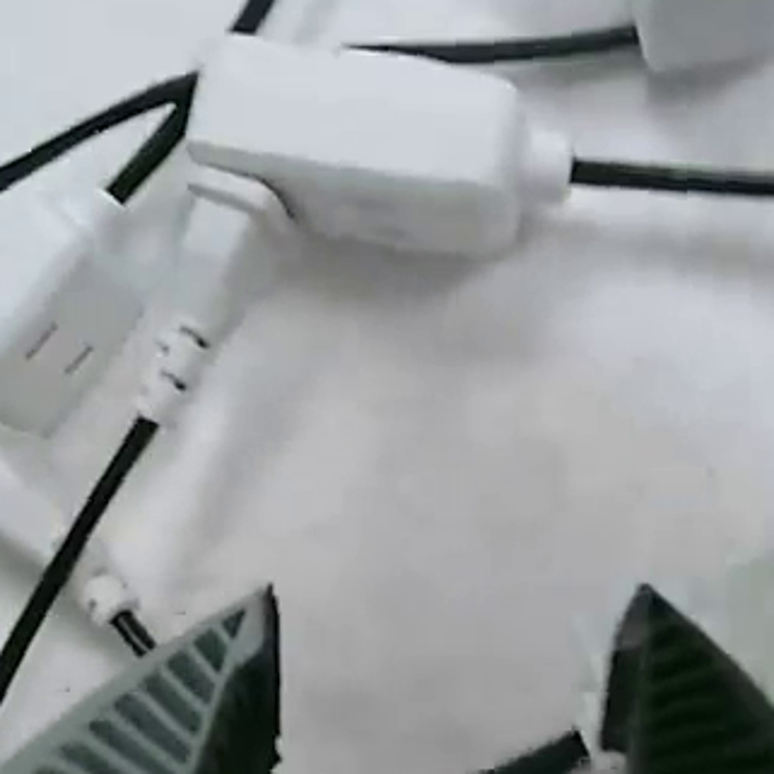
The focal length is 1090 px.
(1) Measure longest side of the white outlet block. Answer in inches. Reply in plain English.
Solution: Tip to tip, the white outlet block measures about 2.0 inches.
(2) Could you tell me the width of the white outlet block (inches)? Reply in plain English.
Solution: The width of the white outlet block is 1.0 inches.
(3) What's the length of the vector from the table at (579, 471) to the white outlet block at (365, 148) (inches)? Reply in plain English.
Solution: Measured point to point, the table and the white outlet block are 2.0 inches apart.
